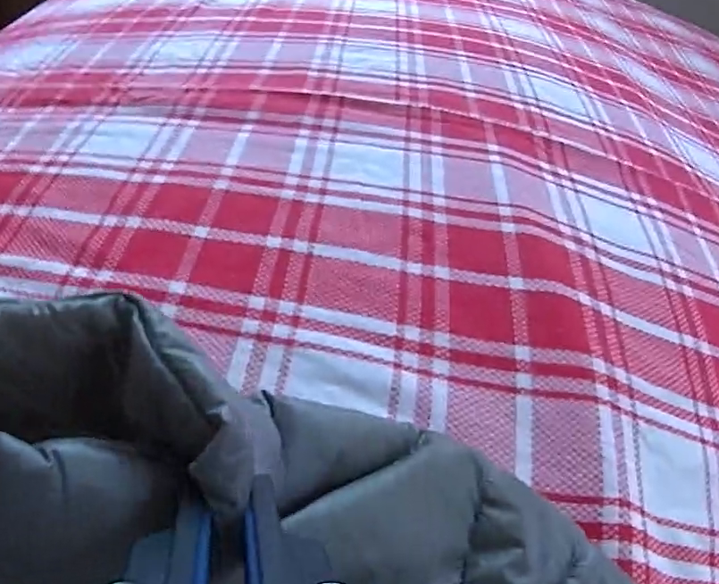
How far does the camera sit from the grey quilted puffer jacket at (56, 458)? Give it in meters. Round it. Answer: About 0.11 meters.
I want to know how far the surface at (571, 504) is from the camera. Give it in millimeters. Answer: About 194 millimeters.
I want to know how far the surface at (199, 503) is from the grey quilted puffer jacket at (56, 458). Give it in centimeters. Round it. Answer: About 4 centimeters.
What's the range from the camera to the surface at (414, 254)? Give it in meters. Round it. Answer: About 0.27 meters.
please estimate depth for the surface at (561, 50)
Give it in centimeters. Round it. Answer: About 51 centimeters.
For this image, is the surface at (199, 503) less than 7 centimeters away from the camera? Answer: No.
